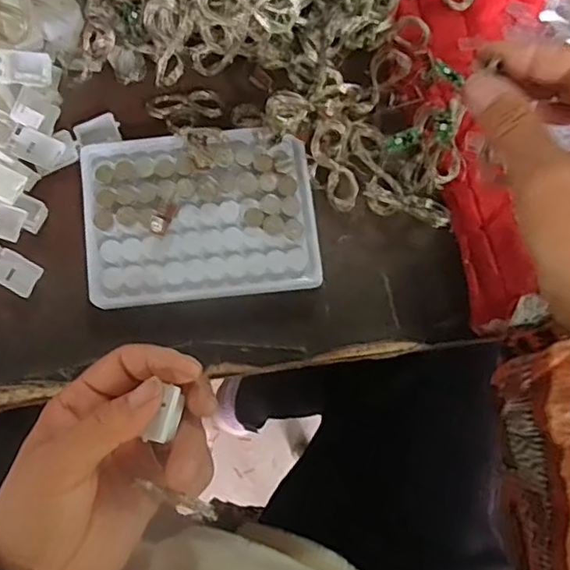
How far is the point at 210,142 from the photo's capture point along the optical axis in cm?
33.5

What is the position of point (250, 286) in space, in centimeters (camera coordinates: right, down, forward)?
(-2.1, 0.0, 33.8)

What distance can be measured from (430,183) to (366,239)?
0.048m

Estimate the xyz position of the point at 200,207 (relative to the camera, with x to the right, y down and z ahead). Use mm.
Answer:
(-50, -45, 338)

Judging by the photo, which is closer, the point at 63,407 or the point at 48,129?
the point at 63,407

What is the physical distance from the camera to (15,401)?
0.328 meters

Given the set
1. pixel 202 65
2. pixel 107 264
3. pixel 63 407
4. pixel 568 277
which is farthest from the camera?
pixel 202 65

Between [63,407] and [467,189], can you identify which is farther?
[467,189]

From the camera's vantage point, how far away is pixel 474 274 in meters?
0.357

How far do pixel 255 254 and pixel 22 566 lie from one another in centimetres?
19.1

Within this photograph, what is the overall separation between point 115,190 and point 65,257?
52mm

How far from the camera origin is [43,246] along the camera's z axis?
0.335 meters

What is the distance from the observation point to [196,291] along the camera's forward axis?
33.5 cm

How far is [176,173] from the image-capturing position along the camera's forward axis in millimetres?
334

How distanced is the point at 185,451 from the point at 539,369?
0.157m

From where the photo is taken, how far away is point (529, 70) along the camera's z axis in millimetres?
277

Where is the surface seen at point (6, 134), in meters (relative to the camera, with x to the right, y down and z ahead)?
(-0.162, -0.088, 0.324)

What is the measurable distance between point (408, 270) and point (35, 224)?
0.721 ft

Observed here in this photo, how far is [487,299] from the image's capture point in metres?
0.355

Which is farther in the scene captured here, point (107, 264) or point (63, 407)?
point (107, 264)

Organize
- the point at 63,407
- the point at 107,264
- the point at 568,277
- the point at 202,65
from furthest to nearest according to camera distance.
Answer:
the point at 202,65 > the point at 107,264 > the point at 63,407 > the point at 568,277

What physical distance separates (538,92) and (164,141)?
0.654 ft

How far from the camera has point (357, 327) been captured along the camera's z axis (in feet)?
1.152
